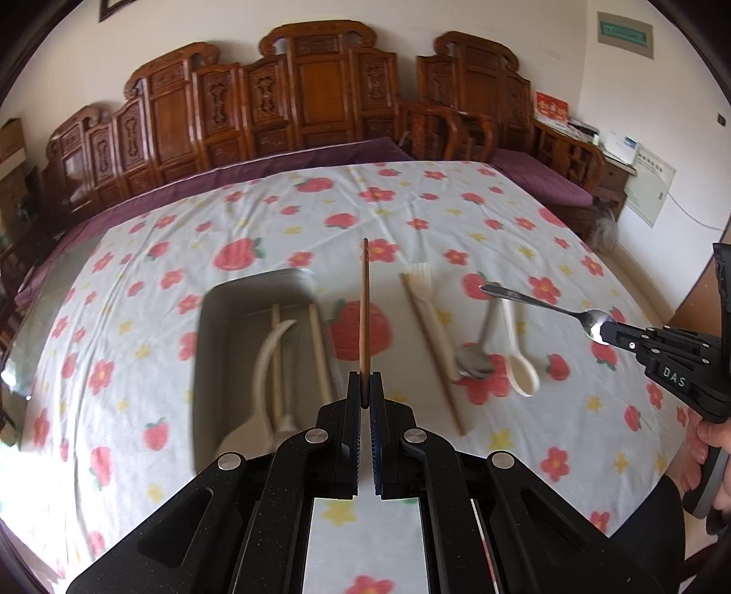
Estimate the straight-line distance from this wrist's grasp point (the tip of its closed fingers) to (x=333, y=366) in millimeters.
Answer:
140

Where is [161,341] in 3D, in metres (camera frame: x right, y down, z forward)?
(-0.252, 0.038, 0.281)

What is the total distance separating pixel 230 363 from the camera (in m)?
0.263

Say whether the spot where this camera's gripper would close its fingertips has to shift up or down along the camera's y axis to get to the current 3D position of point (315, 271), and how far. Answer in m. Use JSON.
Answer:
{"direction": "up", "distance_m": 0.085}

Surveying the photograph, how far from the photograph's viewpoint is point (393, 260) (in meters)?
0.371

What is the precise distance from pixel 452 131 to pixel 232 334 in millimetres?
776

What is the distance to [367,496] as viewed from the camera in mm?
187

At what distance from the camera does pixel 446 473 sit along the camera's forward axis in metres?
0.063

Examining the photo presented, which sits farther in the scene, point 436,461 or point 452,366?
point 452,366

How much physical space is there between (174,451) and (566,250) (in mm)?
633

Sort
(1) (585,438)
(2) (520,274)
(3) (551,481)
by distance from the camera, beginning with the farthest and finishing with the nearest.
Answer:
(2) (520,274), (1) (585,438), (3) (551,481)

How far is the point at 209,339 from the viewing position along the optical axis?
0.249 metres

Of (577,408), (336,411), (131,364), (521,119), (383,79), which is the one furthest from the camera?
(521,119)

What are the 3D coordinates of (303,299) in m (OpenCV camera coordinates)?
(-0.068, -0.013, 0.306)

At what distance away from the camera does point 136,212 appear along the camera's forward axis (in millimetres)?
804

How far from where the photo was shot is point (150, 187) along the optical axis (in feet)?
3.170

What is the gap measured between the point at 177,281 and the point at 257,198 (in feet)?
0.817

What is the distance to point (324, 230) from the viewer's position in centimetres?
42.1

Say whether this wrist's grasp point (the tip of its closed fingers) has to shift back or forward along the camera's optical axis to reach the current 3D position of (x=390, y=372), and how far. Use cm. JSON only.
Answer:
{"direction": "forward", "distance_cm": 13.1}

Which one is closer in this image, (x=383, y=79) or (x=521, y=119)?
(x=383, y=79)

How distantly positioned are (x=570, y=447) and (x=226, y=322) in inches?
15.31

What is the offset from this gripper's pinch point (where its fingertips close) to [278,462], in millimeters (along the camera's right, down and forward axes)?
(-24, 8, -63)

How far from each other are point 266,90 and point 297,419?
50.63 inches

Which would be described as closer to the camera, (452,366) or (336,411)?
(336,411)

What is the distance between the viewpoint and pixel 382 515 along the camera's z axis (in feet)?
0.578

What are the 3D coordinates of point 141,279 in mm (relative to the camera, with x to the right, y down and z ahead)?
(-373, -53, 358)

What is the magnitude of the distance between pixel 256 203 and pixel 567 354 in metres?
0.571
